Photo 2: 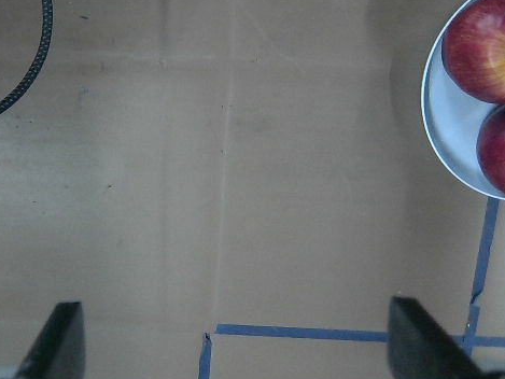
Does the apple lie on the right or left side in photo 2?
right
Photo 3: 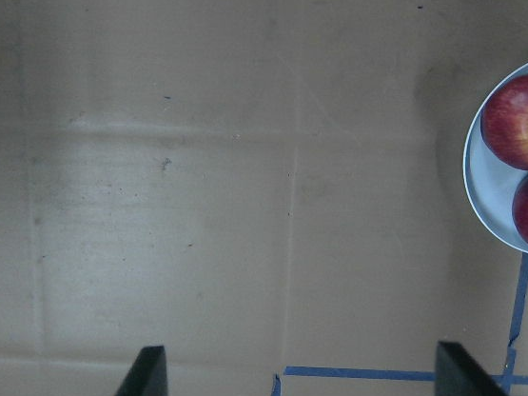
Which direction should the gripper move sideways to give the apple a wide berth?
left
